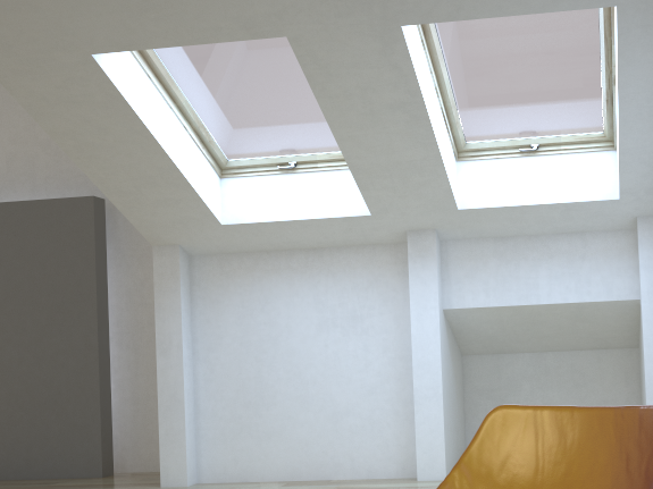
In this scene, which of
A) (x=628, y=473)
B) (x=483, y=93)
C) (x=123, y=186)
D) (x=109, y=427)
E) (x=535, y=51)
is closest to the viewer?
(x=628, y=473)

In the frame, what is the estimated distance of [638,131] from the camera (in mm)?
5673

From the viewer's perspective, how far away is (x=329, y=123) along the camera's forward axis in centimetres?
587

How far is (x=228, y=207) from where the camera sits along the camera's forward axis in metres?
7.07

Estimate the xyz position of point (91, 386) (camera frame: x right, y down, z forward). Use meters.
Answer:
(-1.85, 1.13, 8.24)

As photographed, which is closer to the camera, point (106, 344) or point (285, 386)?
point (285, 386)

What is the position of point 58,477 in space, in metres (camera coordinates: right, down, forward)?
(-2.12, 1.86, 8.23)

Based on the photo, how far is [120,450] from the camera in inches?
333

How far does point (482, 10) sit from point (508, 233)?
7.48ft

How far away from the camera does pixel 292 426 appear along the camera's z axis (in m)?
7.21

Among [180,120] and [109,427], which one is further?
[109,427]

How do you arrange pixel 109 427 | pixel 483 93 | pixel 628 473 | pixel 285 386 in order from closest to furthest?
pixel 628 473
pixel 483 93
pixel 285 386
pixel 109 427

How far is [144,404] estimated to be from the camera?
27.7ft

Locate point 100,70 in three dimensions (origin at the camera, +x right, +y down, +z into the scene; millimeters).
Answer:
(-1179, -910, 5626)

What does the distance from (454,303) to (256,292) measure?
145 centimetres

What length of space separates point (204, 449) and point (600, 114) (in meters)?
3.65

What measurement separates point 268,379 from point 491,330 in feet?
5.41

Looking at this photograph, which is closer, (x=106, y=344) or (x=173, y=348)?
(x=173, y=348)

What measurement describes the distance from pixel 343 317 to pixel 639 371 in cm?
230

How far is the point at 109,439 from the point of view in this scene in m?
8.30

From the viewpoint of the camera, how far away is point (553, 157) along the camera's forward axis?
650 centimetres

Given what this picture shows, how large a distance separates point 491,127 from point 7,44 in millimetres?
2839

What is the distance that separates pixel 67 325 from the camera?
8.35 metres
